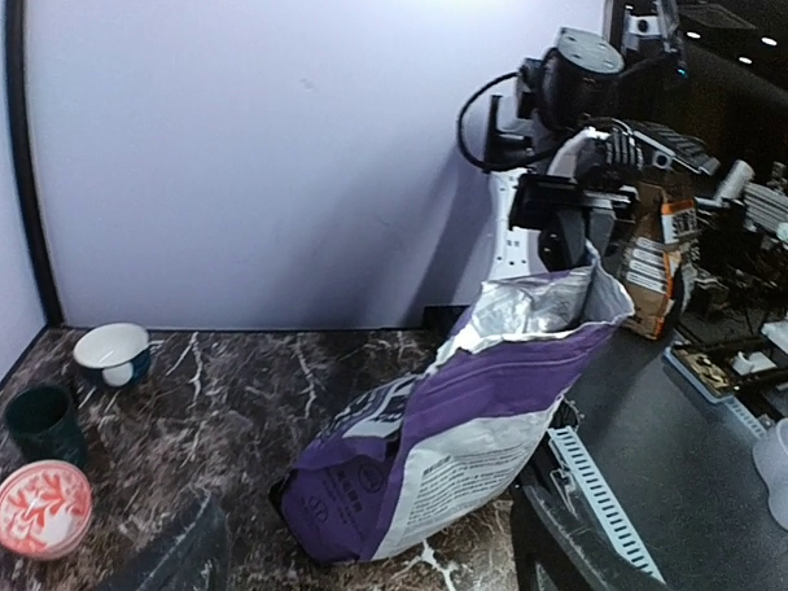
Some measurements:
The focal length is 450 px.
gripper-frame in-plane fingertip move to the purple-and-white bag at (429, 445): 2.8 cm right, 6.2 cm down
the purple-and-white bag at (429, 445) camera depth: 19.6 cm
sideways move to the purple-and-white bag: 2.8 cm right
